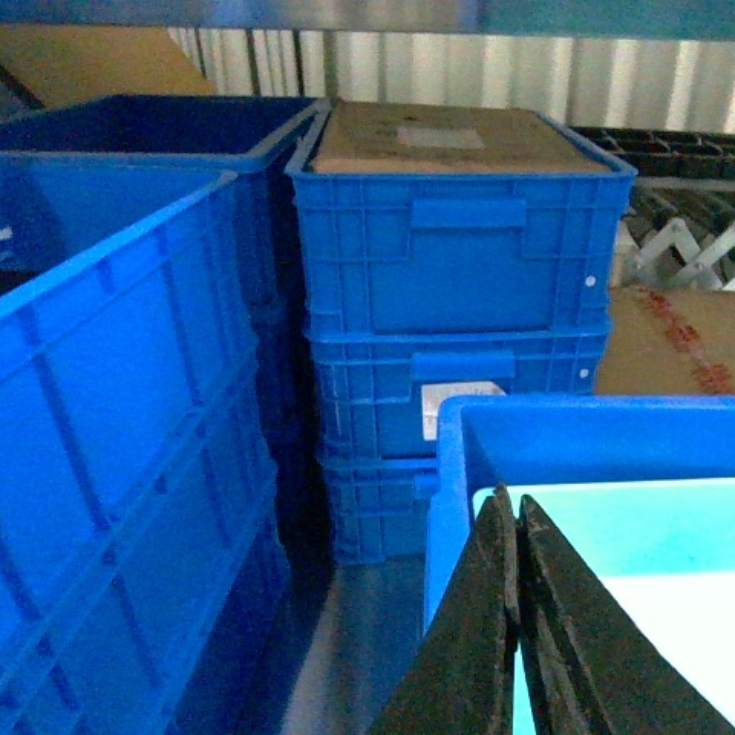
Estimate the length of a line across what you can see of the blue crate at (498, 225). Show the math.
Physical size ~ 29.7 cm
Endpoints: (301, 231), (617, 222)
Size in pixels = sqrt((617 - 301)**2 + (231 - 222)**2) = 316 px
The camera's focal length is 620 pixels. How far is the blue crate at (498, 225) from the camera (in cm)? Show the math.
Distance from the camera = focal length * physical size / size in pixels = 620 * 29.7 / 316 = 58.3 cm
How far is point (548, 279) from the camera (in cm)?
61.4
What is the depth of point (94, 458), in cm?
35.8
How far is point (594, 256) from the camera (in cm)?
60.8
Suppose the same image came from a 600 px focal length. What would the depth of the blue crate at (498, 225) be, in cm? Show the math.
Distance from the camera = focal length * physical size / size in pixels = 600 * 29.7 / 316 = 56.4 cm
